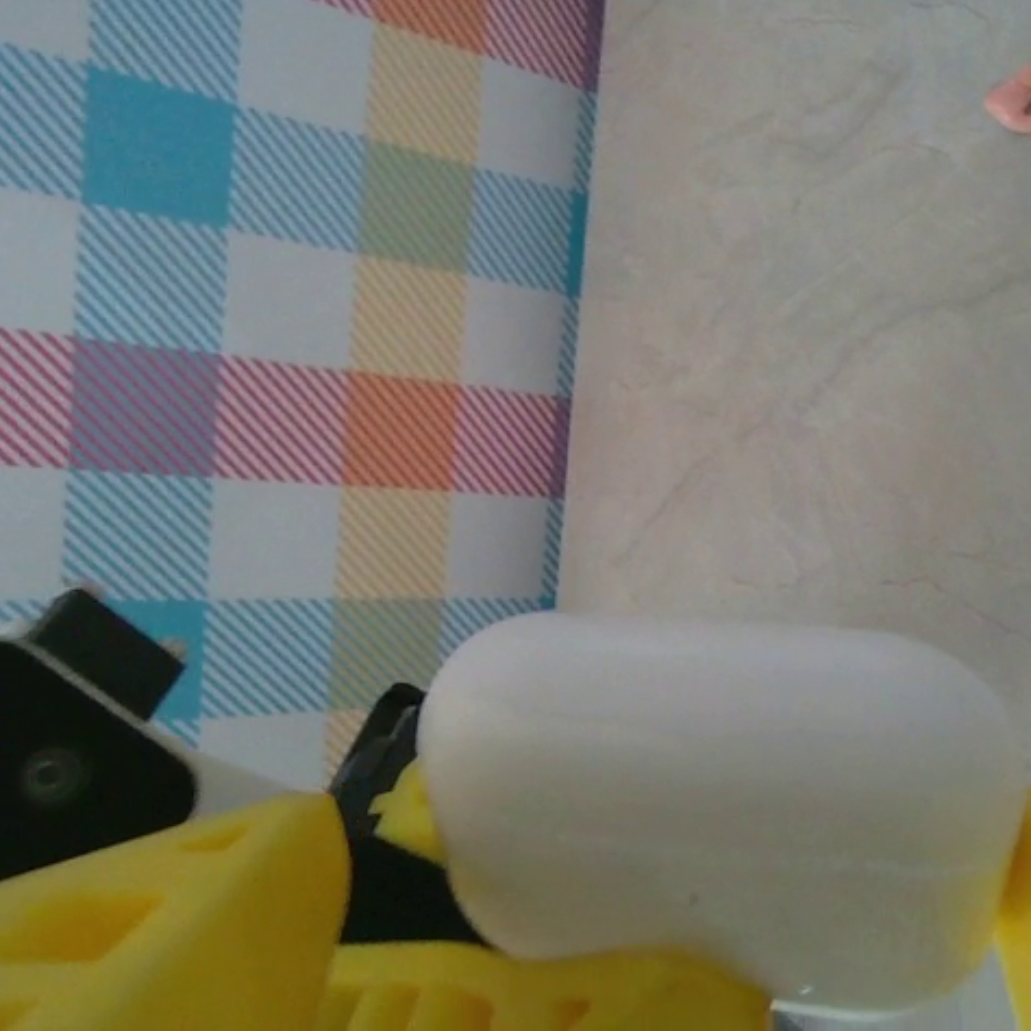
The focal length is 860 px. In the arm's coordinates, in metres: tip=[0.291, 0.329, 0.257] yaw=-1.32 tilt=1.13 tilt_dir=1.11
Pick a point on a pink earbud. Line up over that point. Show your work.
Pink earbud: at (1021, 101)
Where the gripper would land: (658, 834)
Offset right in the picture ≈ -0.094 m, after correcting for the viewing angle (in raw pixels, the point is right of the landing spot)
Offset up in the picture ≈ 0.233 m
Picture right, in the arm's axes = (cos(yaw), sin(yaw)) = (cos(-1.32), sin(-1.32)) = (0.248, -0.969)
Picture up, in the arm's axes = (-sin(yaw), cos(yaw)) = (0.969, 0.248)
Move = offset right × picture right + offset up × picture up = -0.094 × (0.248, -0.969) + 0.233 × (0.969, 0.248) = (0.202, 0.149) m
New position = tip + move = (0.291, 0.329) + (0.202, 0.149) = (0.493, 0.478) m
Length of the move = √(0.202² + 0.149²) = 0.251 m
Lined up before the move (within 0.02 m)? 0.251 ≥ 0.02, so no
